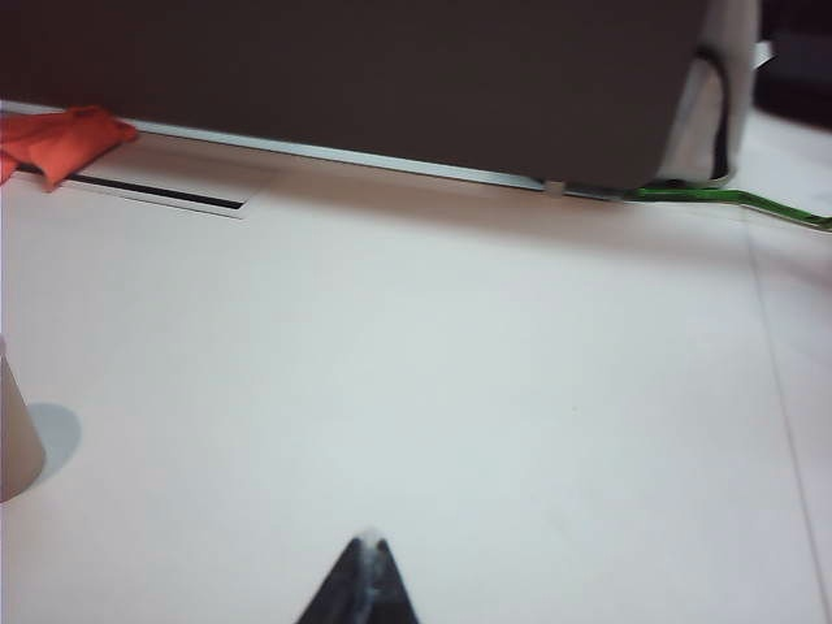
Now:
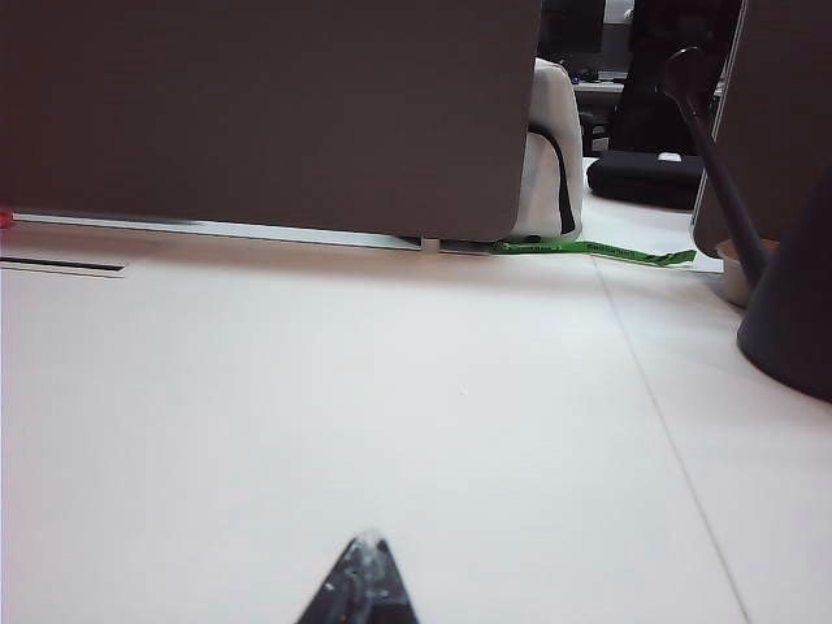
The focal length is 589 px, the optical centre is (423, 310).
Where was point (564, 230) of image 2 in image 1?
[715, 175]
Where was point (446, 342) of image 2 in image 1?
[563, 331]
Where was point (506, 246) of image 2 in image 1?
[642, 192]
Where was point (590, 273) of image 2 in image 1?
[737, 235]
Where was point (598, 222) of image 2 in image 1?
[759, 156]
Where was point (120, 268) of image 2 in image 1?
[239, 205]
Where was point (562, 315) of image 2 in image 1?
[697, 300]
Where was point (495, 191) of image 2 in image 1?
[639, 135]
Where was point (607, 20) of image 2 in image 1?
out of view
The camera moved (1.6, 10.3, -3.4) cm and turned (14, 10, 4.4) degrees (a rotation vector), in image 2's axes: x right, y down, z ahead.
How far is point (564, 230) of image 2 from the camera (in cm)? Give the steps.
Same point in image 1: (715, 175)
Lens distortion: small
Corrected for the turn = (715, 175) rotated by (-14, -10, -4.4) degrees = (585, 309)
Disparity in y = 309 - 230 = 79 px
Pixels from centre = 309 - 310 = -1 px
Depth = (focal length · move down - pixels from centre · move ahead) / disparity = (589 · 10.3 - (-1) · (-3.4)) / 79 = (6066.7 - 3.4) / 79 = 6063.3 / 79 = 76.8 cm
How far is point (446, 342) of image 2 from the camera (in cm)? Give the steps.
Same point in image 1: (563, 331)
Lens distortion: small
Corrected for the turn = (563, 331) rotated by (-14, -10, -4.4) degrees = (467, 470)
Disparity in y = 470 - 342 = 128 px
Pixels from centre = 470 - 310 = 160 px
Depth = (focal length · move down - pixels from centre · move ahead) / disparity = (589 · 10.3 - 160 · (-3.4)) / 128 = (6066.7 - (-544)) / 128 = 6610.7 / 128 = 51.6 cm
